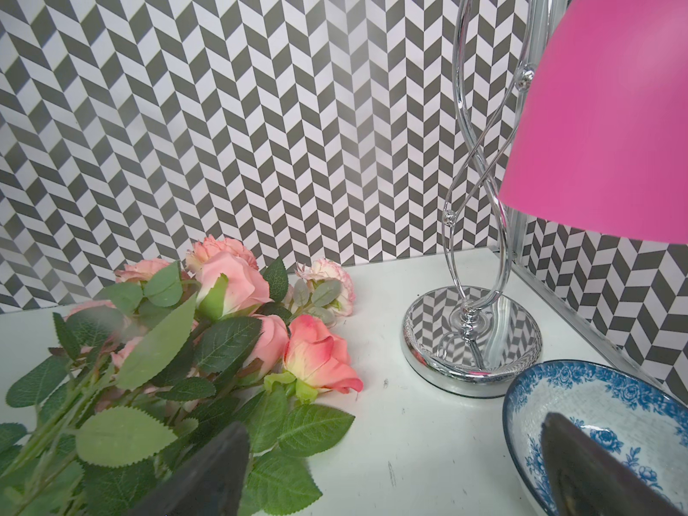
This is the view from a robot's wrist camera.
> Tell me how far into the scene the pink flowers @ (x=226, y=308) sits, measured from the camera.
Approximately 255 mm.
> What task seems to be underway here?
The exact task isn't clear, but the gripper is held over a white surface with flowers, a lamp and a dish, perhaps about to pick something up.
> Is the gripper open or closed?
The gripper looks open, with its two blurry dark fingers spread apart at the bottom of the view.
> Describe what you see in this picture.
Artificial-looking pink and coral roses with green leaves lie on a white surface beside a shiny metal lamp with a bright pink shade and a blue and white floral dish, in front of walls with a dark and white zigzag pattern.
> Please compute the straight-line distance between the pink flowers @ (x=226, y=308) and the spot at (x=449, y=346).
Approximately 217 mm.
